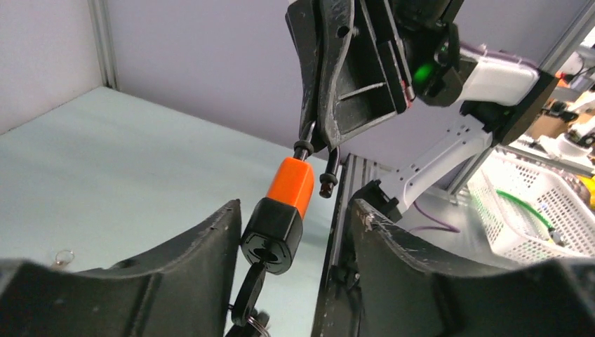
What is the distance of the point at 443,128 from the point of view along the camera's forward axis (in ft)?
2.484

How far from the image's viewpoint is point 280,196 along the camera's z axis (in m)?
0.128

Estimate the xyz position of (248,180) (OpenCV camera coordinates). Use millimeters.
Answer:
(-115, 27, 684)

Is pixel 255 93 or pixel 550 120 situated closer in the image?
pixel 255 93

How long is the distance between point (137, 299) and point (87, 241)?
54.7 centimetres

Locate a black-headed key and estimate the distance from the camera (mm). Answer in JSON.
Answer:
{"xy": [247, 295], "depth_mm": 115}

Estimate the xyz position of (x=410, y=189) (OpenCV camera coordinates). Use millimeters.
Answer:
(184, 35, 504)

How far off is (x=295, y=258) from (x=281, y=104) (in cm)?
41.9

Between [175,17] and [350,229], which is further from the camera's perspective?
[175,17]

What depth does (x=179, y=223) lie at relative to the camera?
21.90 inches

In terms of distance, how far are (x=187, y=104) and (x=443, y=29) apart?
29.48 inches

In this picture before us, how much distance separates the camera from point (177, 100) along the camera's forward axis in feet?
2.858

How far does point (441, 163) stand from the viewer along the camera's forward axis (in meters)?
0.499

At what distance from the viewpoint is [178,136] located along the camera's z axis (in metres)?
0.745

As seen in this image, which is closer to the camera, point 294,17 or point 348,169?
point 294,17

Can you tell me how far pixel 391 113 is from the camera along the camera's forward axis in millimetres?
207

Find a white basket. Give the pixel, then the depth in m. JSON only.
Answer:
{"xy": [533, 210], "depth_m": 0.820}

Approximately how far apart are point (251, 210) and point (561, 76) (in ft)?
2.883

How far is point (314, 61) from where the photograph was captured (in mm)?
196
